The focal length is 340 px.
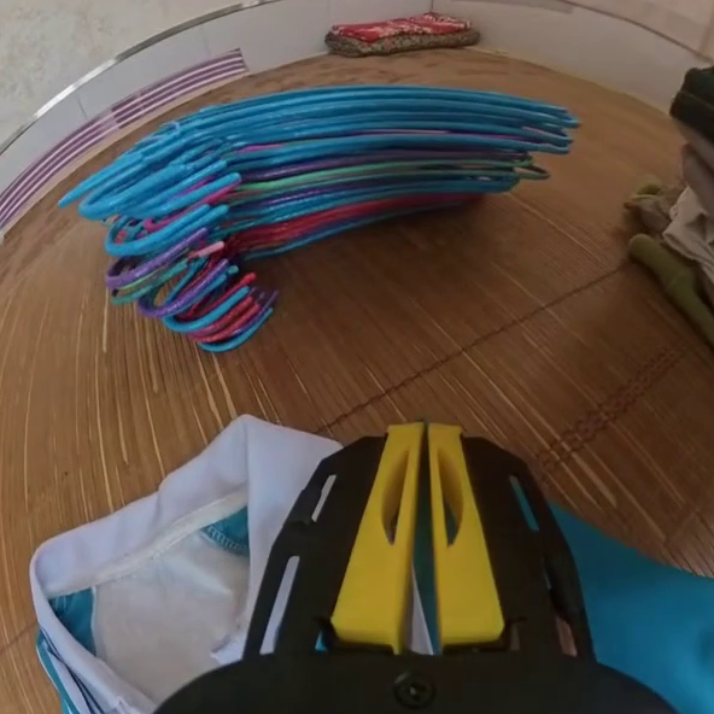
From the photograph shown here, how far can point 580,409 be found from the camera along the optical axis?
0.19 metres

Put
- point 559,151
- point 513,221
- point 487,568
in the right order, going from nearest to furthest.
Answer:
point 487,568, point 559,151, point 513,221

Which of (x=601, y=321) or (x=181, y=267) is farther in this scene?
(x=601, y=321)

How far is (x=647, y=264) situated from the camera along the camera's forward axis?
0.25m

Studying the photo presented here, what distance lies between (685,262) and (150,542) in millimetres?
477

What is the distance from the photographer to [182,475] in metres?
0.20

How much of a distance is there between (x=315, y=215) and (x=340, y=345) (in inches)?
5.13

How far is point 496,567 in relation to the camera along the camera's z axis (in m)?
0.06

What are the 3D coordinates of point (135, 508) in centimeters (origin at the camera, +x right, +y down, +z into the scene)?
(-15.6, 9.2, 19.4)

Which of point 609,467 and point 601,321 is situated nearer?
point 609,467

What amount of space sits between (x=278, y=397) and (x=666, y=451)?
0.901 feet

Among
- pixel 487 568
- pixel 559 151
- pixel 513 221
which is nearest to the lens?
pixel 487 568

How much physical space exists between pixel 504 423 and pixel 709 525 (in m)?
0.17

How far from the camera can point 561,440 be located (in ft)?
0.59

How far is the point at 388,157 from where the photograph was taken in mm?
233

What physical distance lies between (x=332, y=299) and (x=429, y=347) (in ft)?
0.31

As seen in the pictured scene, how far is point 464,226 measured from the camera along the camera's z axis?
323mm

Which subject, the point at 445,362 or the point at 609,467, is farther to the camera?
the point at 445,362

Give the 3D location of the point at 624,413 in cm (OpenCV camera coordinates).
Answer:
(18.1, 3.2, 18.2)

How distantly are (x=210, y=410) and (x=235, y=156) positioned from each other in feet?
0.59

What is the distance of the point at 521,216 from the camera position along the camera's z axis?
0.33 metres

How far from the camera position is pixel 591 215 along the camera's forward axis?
323 mm

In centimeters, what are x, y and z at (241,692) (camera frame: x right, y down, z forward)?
(-2.4, 5.4, 3.8)
